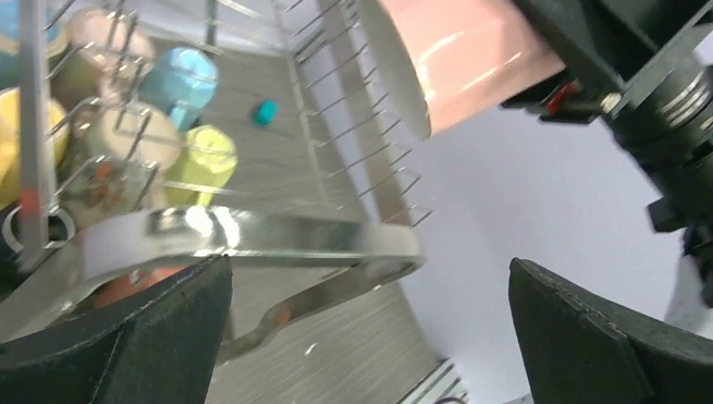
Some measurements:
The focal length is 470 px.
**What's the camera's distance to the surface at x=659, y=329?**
0.086 m

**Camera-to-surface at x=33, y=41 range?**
0.219 m

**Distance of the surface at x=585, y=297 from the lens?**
0.103 m

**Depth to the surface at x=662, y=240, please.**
0.695 m

